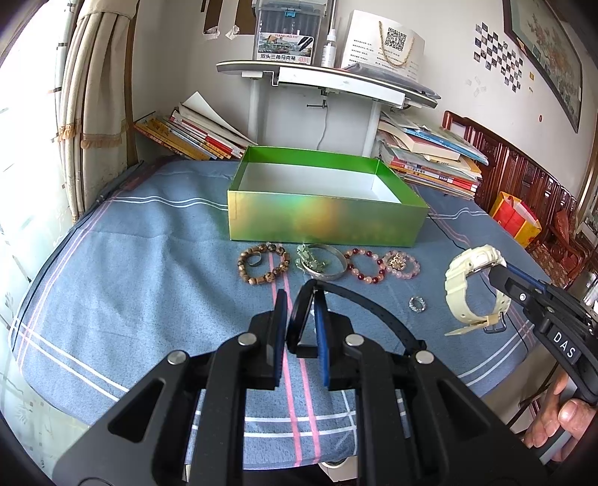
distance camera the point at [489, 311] 232 mm
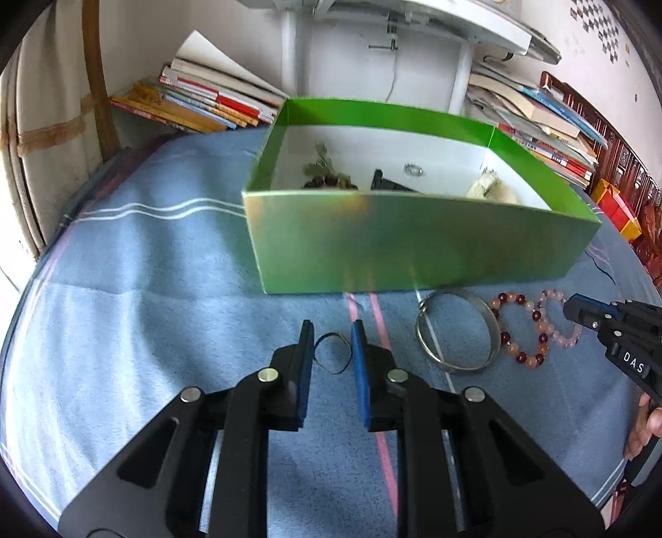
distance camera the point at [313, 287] 150 mm
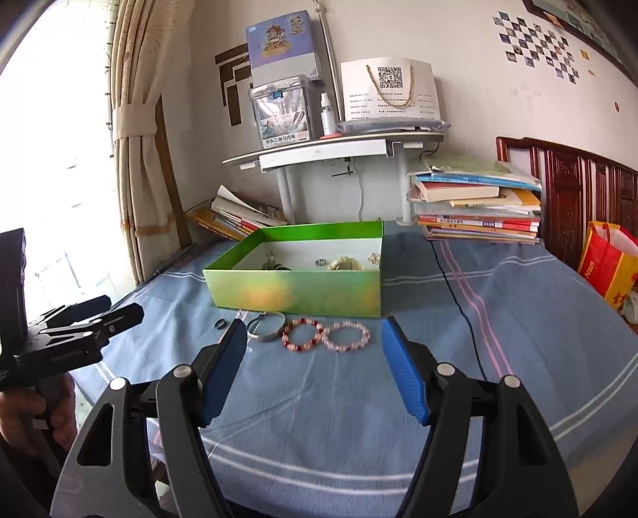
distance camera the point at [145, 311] 413 mm
